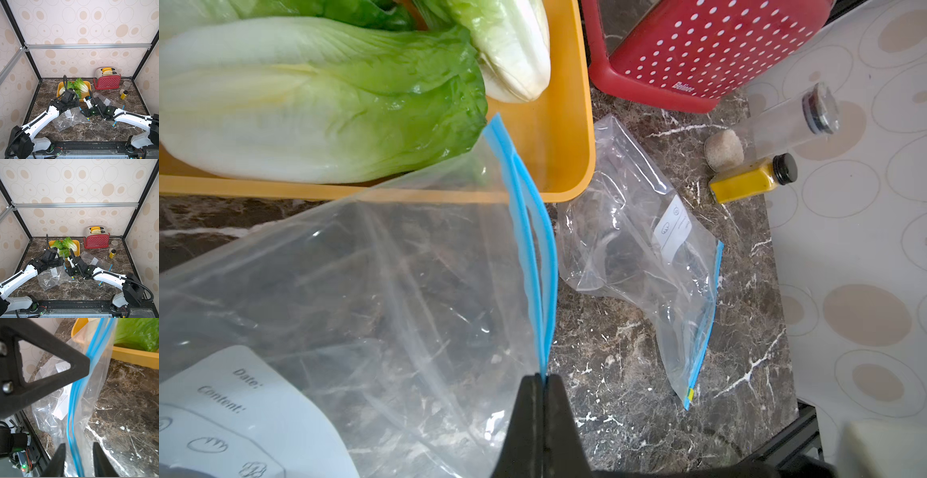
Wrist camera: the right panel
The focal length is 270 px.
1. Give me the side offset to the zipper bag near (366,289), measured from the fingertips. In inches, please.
left: 5.5 inches
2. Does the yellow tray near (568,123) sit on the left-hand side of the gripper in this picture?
no
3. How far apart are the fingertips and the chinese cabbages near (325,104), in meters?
0.178 meters
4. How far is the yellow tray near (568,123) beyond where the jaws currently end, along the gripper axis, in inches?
9.8 inches
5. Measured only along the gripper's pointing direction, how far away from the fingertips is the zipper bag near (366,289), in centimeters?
11.5 centimeters
